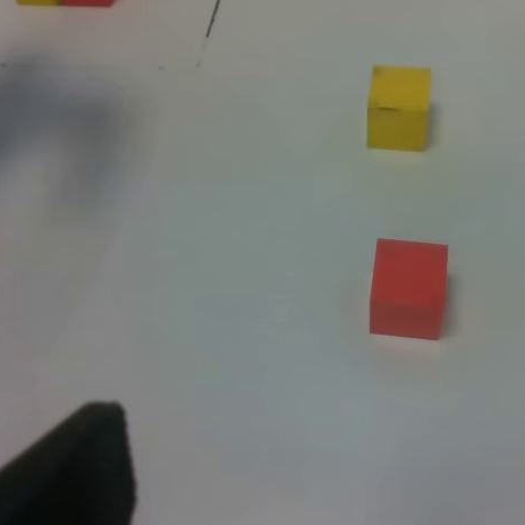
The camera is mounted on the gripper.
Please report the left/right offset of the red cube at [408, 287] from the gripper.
Just about 4.0 cm right.
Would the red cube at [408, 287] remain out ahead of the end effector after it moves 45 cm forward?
no
